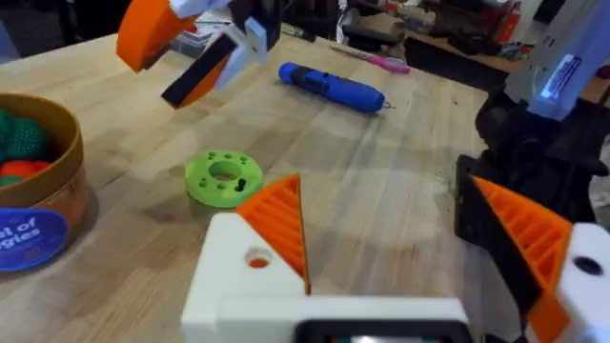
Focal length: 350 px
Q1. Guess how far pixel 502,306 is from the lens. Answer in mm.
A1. Close to 357 mm.

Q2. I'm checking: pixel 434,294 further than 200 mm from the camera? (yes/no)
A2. Yes

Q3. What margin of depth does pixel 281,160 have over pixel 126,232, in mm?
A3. Approximately 143 mm.

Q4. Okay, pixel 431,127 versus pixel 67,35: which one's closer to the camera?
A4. Pixel 431,127, by the look of it.

